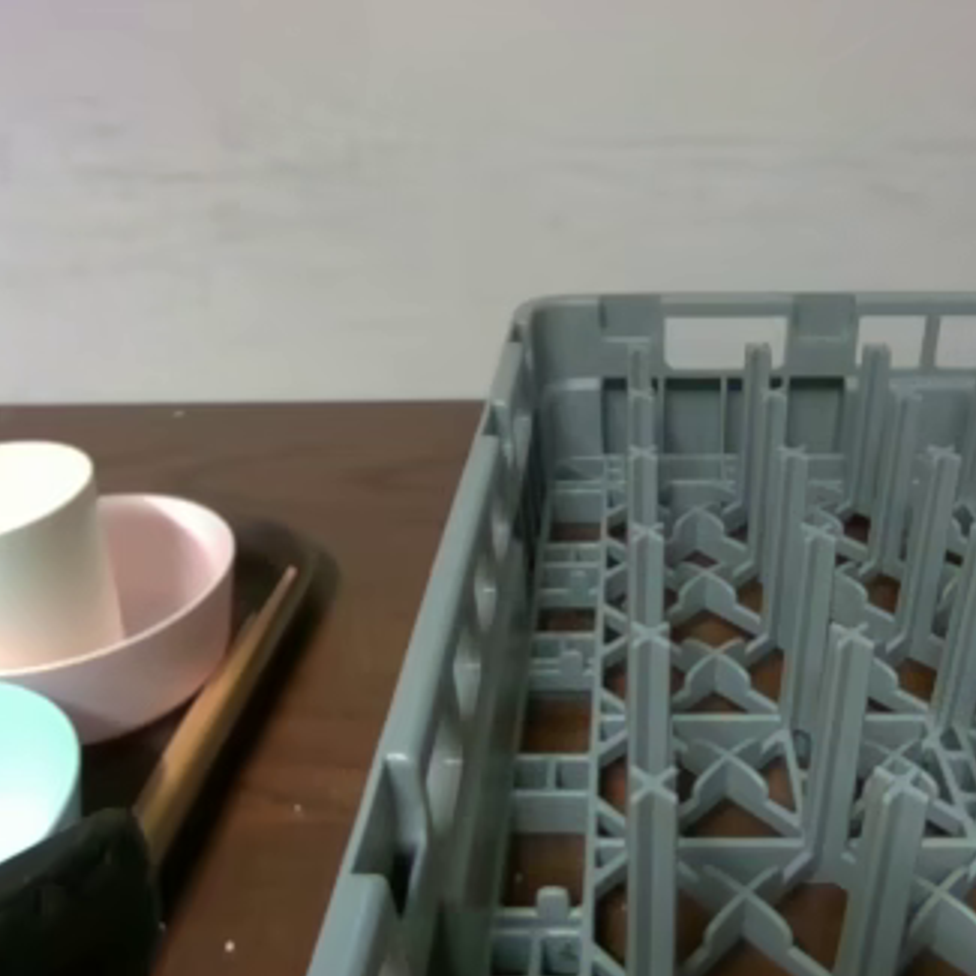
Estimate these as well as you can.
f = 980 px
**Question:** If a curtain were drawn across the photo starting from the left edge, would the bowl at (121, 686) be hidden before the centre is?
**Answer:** yes

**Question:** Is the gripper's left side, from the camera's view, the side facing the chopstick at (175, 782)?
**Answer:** yes

